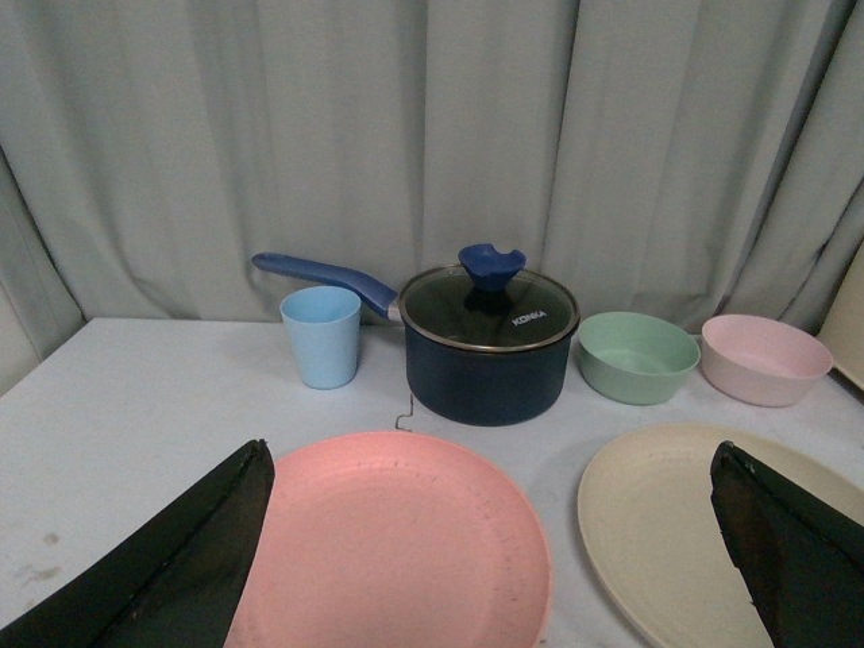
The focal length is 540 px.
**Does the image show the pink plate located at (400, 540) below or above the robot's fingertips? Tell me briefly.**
In the image, the pink plate located at (400, 540) is below the robot's fingertips.

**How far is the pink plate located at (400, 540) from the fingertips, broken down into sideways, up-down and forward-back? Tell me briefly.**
31 mm left, 254 mm down and 183 mm forward, gripper frame.

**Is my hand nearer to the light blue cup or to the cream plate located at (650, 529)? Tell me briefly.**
The nearer one: the cream plate.

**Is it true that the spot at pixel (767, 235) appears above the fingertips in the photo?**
Yes.

